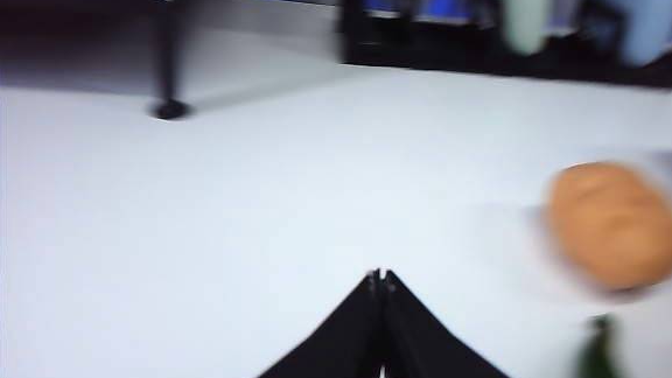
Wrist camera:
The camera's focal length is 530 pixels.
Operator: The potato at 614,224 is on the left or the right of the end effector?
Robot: right
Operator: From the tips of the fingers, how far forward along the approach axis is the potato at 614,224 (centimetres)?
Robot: ~13.7 cm
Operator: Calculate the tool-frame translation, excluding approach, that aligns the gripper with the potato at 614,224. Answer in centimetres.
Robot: right: 12.2 cm / down: 4.7 cm
